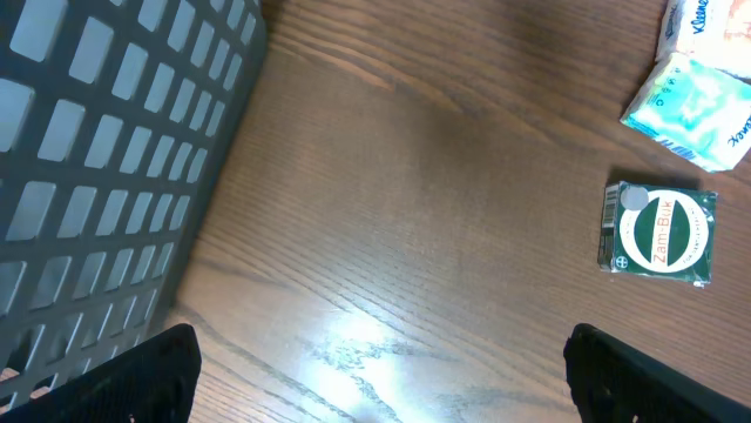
(1) Relative to where the hand is now, is the green round-label Zam-Buk box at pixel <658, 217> left or right?
Solution: right
(2) Relative to where the hand is now, is the teal packet at pixel <689, 109> left or right?
Solution: right
(3) Compute the depth of the teal packet at pixel <689, 109> in camera coordinates. Report lengths in inches. Just the number.
Solution: 10.0
(4) Which direction along the image's vertical axis must the gripper shift to point at the teal packet at pixel <689, 109>?
Solution: up
(5) With 3 in more along my pointing direction, would I still be short of the green round-label Zam-Buk box? Yes or no?
Solution: Yes
